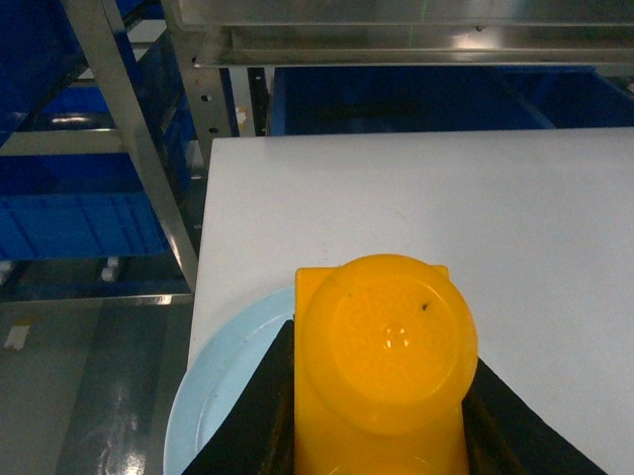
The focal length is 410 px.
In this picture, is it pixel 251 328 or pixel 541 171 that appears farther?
pixel 541 171

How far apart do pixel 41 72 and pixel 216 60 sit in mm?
321

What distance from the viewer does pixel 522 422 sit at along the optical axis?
6.5cm

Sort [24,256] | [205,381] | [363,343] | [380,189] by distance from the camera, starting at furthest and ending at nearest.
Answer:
1. [24,256]
2. [380,189]
3. [205,381]
4. [363,343]

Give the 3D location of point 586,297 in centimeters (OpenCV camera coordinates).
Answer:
(19.8, 4.4, 29.4)

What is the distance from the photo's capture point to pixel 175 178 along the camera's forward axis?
2.005 ft

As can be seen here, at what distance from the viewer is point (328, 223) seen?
329 millimetres

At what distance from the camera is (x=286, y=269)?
0.300 meters

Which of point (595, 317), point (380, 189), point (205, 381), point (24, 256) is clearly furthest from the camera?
point (24, 256)

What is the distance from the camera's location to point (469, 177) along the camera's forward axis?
1.211 feet

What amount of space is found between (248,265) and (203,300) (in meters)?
0.041

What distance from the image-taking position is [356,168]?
37.1cm

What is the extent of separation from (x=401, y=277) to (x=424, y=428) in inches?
1.04

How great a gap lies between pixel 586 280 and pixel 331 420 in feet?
1.020

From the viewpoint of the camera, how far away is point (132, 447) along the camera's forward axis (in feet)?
2.766

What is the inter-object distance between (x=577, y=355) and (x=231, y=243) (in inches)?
10.08

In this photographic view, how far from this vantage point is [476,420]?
0.070 m

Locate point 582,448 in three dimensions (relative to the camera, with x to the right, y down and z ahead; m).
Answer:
(0.155, 0.123, 0.232)

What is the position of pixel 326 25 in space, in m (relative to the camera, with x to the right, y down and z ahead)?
(0.007, -0.168, 0.326)

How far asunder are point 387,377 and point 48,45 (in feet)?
2.085

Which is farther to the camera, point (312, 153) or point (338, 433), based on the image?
point (312, 153)

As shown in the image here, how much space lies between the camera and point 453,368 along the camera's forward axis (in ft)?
0.203

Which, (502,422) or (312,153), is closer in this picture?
(502,422)
